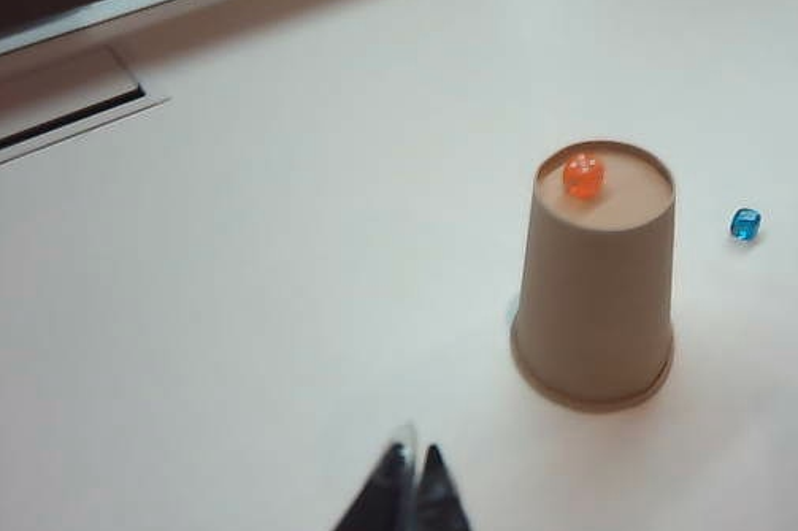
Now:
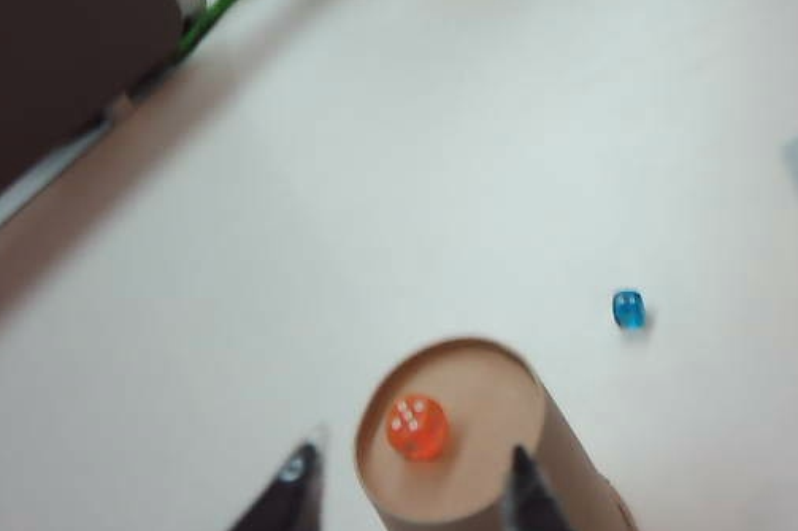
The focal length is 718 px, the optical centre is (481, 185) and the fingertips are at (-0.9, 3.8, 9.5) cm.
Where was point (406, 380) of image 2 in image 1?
[586, 152]
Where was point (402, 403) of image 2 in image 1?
[582, 156]
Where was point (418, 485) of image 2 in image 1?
[567, 206]
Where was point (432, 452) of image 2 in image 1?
[585, 194]
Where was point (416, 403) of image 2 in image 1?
[591, 160]
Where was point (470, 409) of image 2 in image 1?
[618, 186]
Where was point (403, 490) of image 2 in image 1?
[557, 204]
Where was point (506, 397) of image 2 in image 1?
[646, 190]
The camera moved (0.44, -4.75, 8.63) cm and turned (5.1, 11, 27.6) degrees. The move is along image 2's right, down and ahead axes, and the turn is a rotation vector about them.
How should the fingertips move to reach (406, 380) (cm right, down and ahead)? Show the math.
In image 1: (586, 152)
Lens distortion: small
Without the rotation = (586, 152) rotated by (-5.1, -11, -27.6) degrees = (441, 202)
Disparity in y = 202 - 380 = -178 px
Pixels from centre = 202 - 185 = 17 px
Depth = (focal length * move down - pixels from centre * move ahead) / disparity = (718 * (-4.75) - 17 * 8.63) / (-178) = (-3410.5 - 146.71) / (-178) = -3557.21 / (-178) = 20.0 cm
Right of the camera = (x - centre x) * depth / focal length = (406 - 481) * 20.0 / 718 = -2.1 cm
Down from the camera = (y - centre y) * depth / focal length = (380 - 185) * 20.0 / 718 = 5.4 cm
Offset = (right, down, depth) - fingertips = (-2.1, 5.4, 20.0) - (-0.9, 3.8, 9.5) = (-1.2, 1.6, 10.5) cm
Between the fingers? no
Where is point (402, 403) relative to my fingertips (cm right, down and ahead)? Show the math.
In image 1: (582, 156)
Lens distortion: small
Without the rotation = (582, 156) rotated by (-5.1, -11, -27.6) degrees = (439, 207)
Disparity in y = 207 - 403 = -196 px
Pixels from centre = 207 - 185 = 22 px
Depth = (focal length * move down - pixels from centre * move ahead) / disparity = (718 * (-4.75) - 22 * 8.63) / (-196) = (-3410.5 - 189.86) / (-196) = -3600.36 / (-196) = 18.4 cm
Right of the camera = (x - centre x) * depth / focal length = (402 - 481) * 18.4 / 718 = -2.0 cm
Down from the camera = (y - centre y) * depth / focal length = (403 - 185) * 18.4 / 718 = 5.6 cm
Offset = (right, down, depth) - fingertips = (-2.0, 5.6, 18.4) - (-0.9, 3.8, 9.5) = (-1.1, 1.8, 8.9) cm
Between the fingers? no
